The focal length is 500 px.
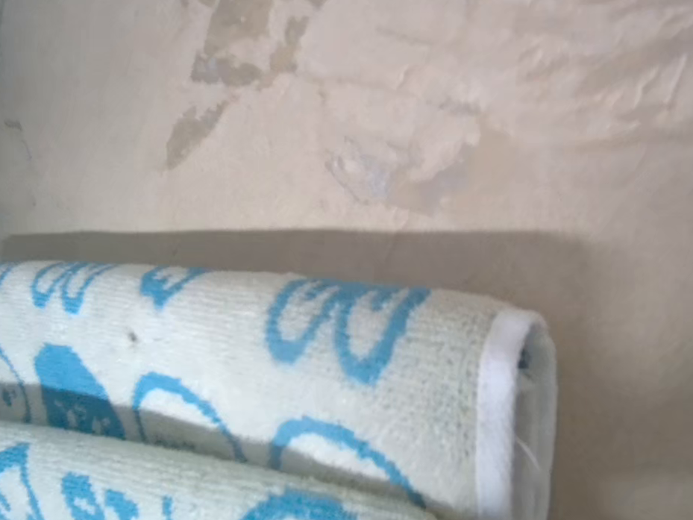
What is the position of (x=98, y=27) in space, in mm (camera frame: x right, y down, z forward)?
(-94, -85, 227)

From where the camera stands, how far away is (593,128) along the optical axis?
0.099 meters

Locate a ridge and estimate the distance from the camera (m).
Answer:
[161, 512], 0.132 m

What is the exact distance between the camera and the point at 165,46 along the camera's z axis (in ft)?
0.648

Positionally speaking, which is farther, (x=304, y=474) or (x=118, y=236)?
(x=118, y=236)

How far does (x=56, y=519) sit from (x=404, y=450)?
0.124 metres

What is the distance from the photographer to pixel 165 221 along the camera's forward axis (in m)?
0.192

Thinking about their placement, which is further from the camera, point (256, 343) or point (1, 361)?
point (1, 361)

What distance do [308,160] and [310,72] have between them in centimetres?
2.3

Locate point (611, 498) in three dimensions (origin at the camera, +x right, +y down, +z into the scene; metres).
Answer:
(0.053, 0.045, 0.091)

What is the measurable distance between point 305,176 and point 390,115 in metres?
0.031

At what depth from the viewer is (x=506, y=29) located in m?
0.113

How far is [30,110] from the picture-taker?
10.36 inches

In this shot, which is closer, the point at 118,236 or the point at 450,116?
the point at 450,116

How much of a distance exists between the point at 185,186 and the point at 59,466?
0.088 meters

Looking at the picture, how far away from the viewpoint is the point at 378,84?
5.33 inches

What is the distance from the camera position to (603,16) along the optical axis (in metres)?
0.099

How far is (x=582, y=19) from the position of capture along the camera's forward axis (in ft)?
0.335
